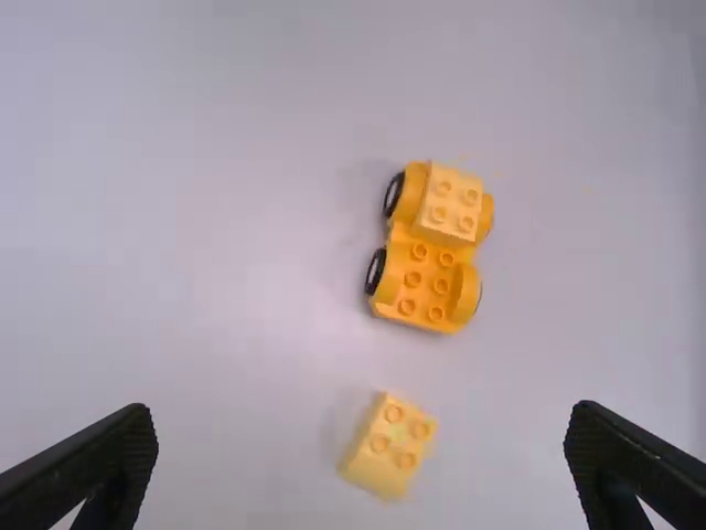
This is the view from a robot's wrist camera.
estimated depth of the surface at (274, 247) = 23.9 centimetres
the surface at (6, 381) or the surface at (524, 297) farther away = the surface at (524, 297)
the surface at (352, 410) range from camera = 23.6 centimetres
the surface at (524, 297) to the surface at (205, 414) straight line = 19.8 centimetres
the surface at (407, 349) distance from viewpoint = 24.9 centimetres
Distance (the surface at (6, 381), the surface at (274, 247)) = 14.0 centimetres
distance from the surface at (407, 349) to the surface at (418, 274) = 4.8 centimetres
